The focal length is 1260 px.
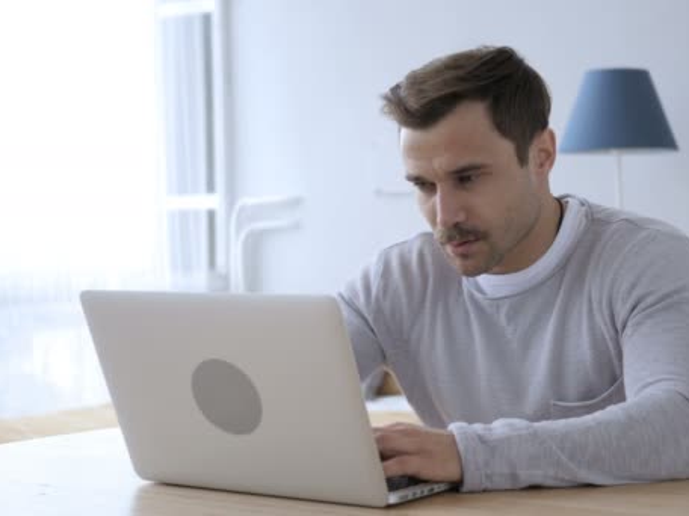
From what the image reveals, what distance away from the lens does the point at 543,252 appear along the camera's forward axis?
1.78m

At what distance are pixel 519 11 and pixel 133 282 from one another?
161 cm

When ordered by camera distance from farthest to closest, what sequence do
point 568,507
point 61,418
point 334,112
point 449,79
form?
point 334,112 → point 61,418 → point 449,79 → point 568,507

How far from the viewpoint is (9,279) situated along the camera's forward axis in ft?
13.2

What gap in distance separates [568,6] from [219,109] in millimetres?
1437

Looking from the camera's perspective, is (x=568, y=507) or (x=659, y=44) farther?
(x=659, y=44)

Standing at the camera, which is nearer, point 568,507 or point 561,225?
point 568,507

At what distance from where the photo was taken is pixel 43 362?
164 inches

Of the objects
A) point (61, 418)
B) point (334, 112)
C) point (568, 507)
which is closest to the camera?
point (568, 507)

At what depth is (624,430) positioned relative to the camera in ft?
4.59

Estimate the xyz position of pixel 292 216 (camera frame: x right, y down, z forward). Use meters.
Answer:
(-0.19, -0.15, 4.67)

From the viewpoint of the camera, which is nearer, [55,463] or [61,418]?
[55,463]

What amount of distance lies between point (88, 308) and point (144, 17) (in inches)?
126

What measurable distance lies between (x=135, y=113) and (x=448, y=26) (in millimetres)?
1147

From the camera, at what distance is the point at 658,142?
347 cm

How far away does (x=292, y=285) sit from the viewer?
4.67 m

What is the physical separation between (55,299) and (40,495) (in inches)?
109

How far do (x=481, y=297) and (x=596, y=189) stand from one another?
2.26 m

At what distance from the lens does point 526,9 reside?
406cm

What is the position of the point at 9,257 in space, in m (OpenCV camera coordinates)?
(-1.06, 0.00, 4.02)

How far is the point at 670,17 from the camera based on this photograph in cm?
380

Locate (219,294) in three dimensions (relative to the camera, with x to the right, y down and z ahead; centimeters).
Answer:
(-13, 4, 135)

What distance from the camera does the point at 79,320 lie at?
4281mm
